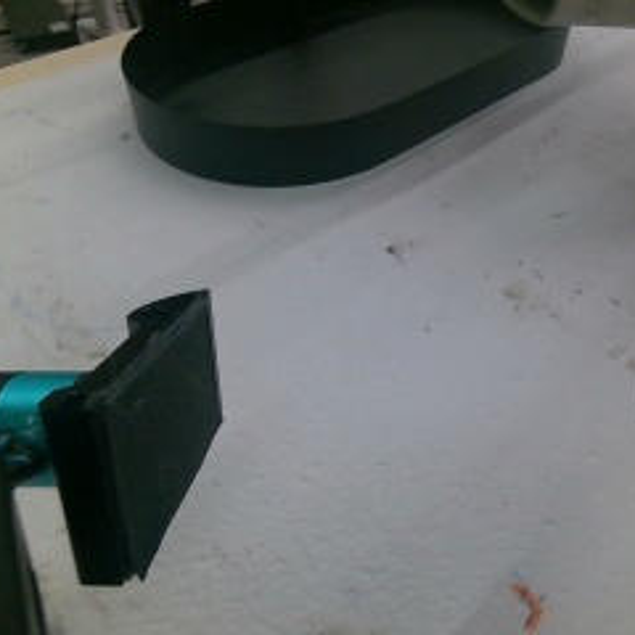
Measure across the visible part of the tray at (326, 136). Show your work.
Actual size ≈ 20.6 cm
Edges: (128, 93), (511, 93)
Size in the image = 511 - 128 = 383 px
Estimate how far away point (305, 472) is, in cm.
16.6
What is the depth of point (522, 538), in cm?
15.5
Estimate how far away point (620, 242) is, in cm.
24.6
